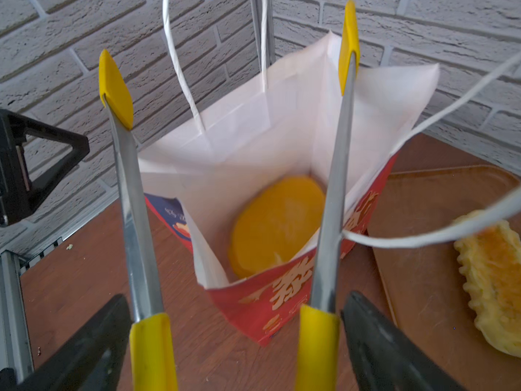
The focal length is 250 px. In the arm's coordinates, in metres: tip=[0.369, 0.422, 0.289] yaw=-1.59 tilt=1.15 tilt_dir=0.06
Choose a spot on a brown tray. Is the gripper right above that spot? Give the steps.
Brown tray: at (424, 199)
Where the gripper would land: (279, 359)
Gap right in the image ≈ 0.242 m
Gap up in the image ≈ 0.188 m
Image right, in the arm's axes = (cos(yaw), sin(yaw)) = (cos(-1.59), sin(-1.59)) = (-0.019, -1.000)
Image up, in the arm's axes = (-sin(yaw), cos(yaw)) = (1.000, -0.019)
Move = gap right × image right + gap up × image up = 0.242 × (-0.019, -1.000) + 0.188 × (1.000, -0.019) = (0.183, -0.246) m
Target = tip + move = (0.369, 0.422) + (0.183, -0.246) = (0.552, 0.176) m
Length of the move = √(0.183² + (-0.246)²) = 0.307 m
Lined up (within 0.02 m)? 0.307 ≥ 0.02, so no
